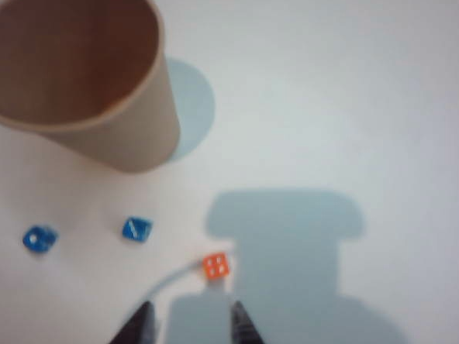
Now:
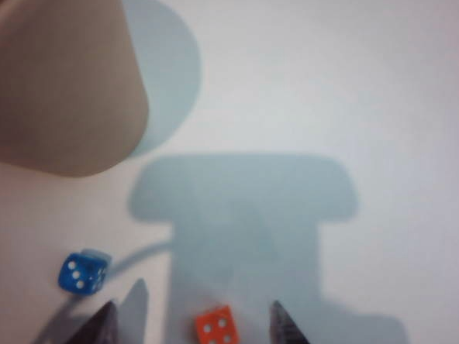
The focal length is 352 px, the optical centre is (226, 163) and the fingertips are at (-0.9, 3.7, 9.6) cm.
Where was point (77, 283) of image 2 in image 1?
[134, 234]
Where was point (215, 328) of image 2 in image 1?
[214, 263]
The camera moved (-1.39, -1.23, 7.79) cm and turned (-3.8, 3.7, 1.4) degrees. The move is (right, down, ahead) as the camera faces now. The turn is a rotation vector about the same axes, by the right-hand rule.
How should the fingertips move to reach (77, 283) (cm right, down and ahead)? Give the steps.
In image 1: (134, 234)
Lens distortion: small
Corrected for the turn = (134, 234) rotated by (3.8, -3.7, -1.4) degrees = (112, 214)
Shift in y = 214 - 283 = -69 px
Pixels from centre = 214 - 163 = 51 px
Depth = (focal length * move down - pixels from centre * move ahead) / shift = (352 * (-1.23) - 51 * 7.79) / (-69) = (-432.96 - 397.29) / (-69) = -830.25 / (-69) = 12.0 cm
Right of the camera = (x - centre x) * depth / focal length = (77 - 226) * 12.0 / 352 = -5.1 cm
Down from the camera = (y - centre y) * depth / focal length = (283 - 163) * 12.0 / 352 = 4.1 cm
From the fingertips = (right, down, depth) - fingertips = (-5.1, 4.1, 12.0) - (-0.9, 3.7, 9.6) = (-4.2, 0.4, 2.4) cm
Between the fingers? no
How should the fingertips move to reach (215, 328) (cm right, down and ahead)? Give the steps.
In image 1: (214, 263)
Lens distortion: small
Corrected for the turn = (214, 263) rotated by (3.8, -3.7, -1.4) degrees = (194, 239)
Shift in y = 239 - 328 = -89 px
Pixels from centre = 239 - 163 = 76 px
Depth = (focal length * move down - pixels from centre * move ahead) / shift = (352 * (-1.23) - 76 * 7.79) / (-89) = (-432.96 - 592.04) / (-89) = -1025 / (-89) = 11.5 cm
Right of the camera = (x - centre x) * depth / focal length = (215 - 226) * 11.5 / 352 = -0.4 cm
Down from the camera = (y - centre y) * depth / focal length = (328 - 163) * 11.5 / 352 = 5.4 cm
From the fingertips = (right, down, depth) - fingertips = (-0.4, 5.4, 11.5) - (-0.9, 3.7, 9.6) = (0.5, 1.7, 1.9) cm
Between the fingers? no
